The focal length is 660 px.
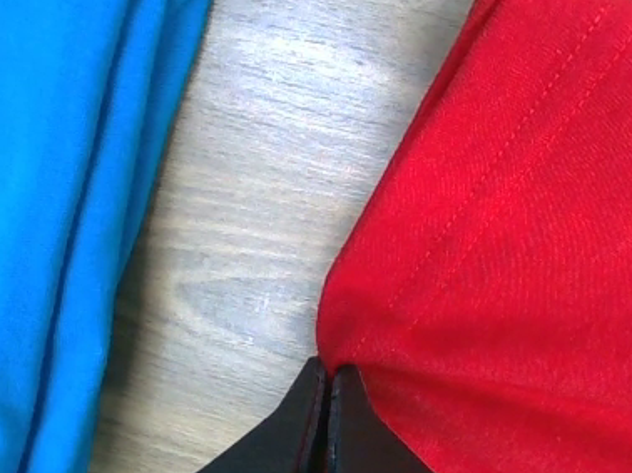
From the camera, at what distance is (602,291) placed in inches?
5.27

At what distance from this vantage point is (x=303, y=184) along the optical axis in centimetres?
14.5

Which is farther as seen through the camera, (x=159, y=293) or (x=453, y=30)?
(x=159, y=293)

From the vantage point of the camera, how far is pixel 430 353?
14.2 cm

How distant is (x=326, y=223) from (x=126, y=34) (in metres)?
0.06

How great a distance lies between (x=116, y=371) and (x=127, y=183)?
0.05 meters

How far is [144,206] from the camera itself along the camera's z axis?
14.5 centimetres

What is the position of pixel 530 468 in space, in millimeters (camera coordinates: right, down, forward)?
(50, 54, 145)

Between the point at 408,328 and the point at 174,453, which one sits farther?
the point at 174,453

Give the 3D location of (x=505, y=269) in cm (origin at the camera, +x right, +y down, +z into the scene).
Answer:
(4.0, 0.7, 13.6)

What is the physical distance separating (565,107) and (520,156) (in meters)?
0.01

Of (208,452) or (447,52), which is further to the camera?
(208,452)

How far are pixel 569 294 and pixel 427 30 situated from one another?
0.06 meters

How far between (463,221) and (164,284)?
71 millimetres

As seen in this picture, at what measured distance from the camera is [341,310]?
0.15 m

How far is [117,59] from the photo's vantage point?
0.13m

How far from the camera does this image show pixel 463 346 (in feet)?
0.46

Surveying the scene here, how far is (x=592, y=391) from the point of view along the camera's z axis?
0.14 meters

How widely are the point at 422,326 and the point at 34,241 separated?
81 mm

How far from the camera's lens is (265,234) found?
0.491ft

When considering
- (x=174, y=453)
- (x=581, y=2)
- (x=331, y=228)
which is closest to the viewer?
(x=581, y=2)

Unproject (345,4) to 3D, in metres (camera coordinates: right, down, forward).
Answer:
(0.006, -0.047, 0.136)

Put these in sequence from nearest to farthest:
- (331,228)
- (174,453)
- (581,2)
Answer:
1. (581,2)
2. (331,228)
3. (174,453)
